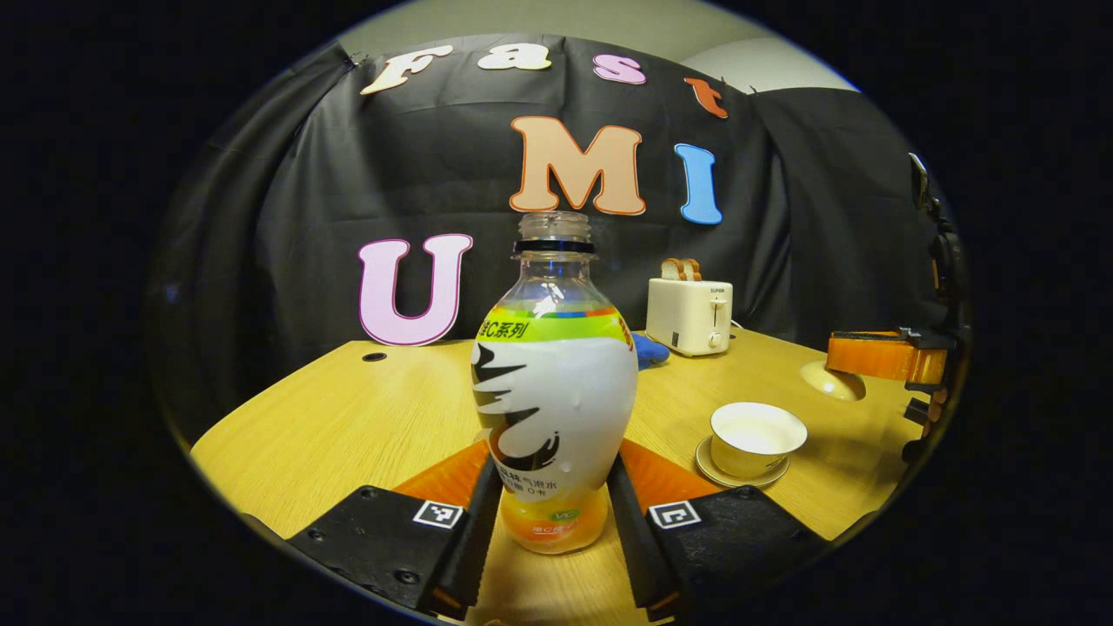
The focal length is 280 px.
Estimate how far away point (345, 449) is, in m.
0.181
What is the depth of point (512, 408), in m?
0.083
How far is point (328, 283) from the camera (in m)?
0.515
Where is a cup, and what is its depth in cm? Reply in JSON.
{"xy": [759, 431], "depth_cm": 17.8}
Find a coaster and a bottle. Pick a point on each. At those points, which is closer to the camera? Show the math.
Coaster: at (705, 463), depth ≈ 16.6 cm
Bottle: at (554, 357), depth ≈ 8.2 cm
Depths: 8.2 < 16.6
Answer: bottle
